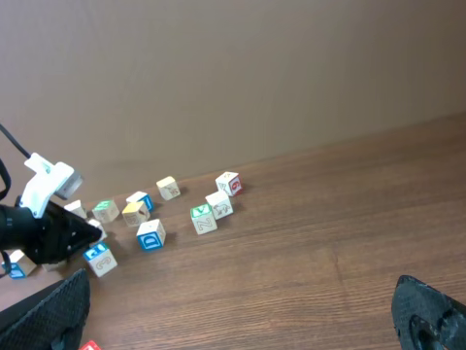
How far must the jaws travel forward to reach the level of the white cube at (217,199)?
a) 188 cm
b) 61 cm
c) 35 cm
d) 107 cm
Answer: c
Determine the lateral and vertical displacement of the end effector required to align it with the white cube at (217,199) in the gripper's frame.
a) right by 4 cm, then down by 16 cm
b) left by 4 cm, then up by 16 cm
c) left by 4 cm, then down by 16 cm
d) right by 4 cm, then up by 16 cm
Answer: c
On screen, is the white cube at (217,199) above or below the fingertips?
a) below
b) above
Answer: b
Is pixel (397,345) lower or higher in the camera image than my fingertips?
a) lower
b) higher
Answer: a
